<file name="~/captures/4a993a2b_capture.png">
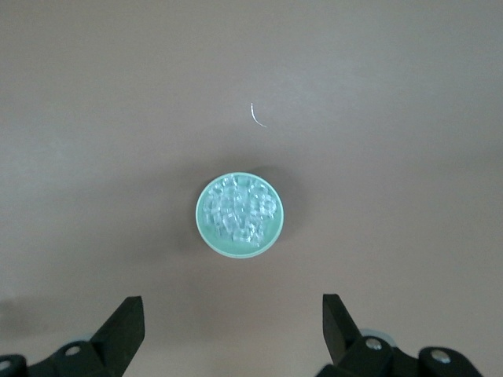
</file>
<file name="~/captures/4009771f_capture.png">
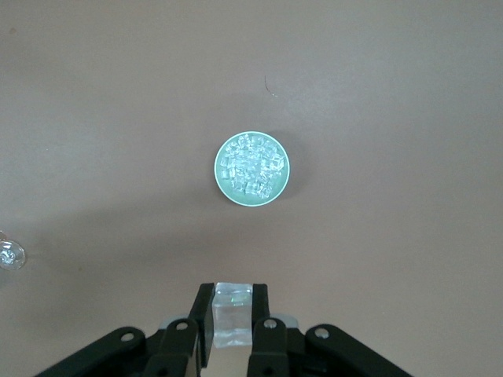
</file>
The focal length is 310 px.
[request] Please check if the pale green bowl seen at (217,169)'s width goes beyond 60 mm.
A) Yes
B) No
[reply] A
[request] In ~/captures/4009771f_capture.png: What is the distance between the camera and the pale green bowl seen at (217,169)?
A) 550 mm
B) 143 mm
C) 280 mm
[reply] A
